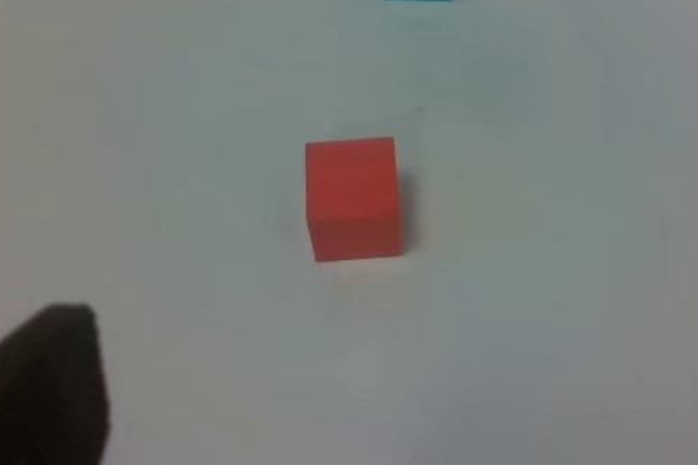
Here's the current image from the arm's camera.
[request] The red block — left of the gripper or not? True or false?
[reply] True
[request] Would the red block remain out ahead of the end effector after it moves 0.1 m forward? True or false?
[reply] True
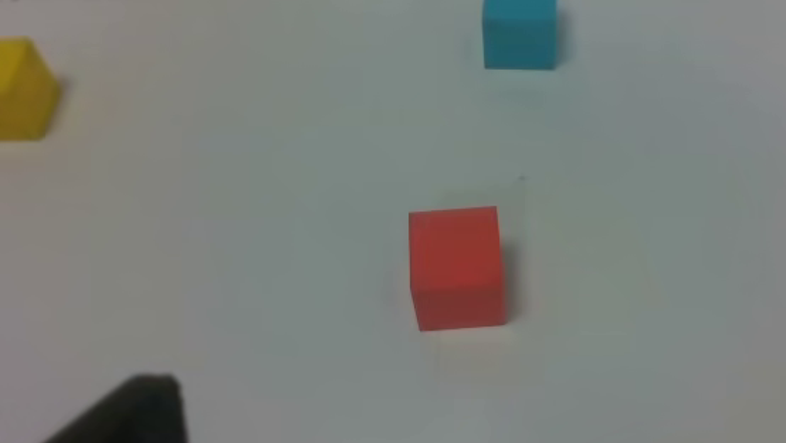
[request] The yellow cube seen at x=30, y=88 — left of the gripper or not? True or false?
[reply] True
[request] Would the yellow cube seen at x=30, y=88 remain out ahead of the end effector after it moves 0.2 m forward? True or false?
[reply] True
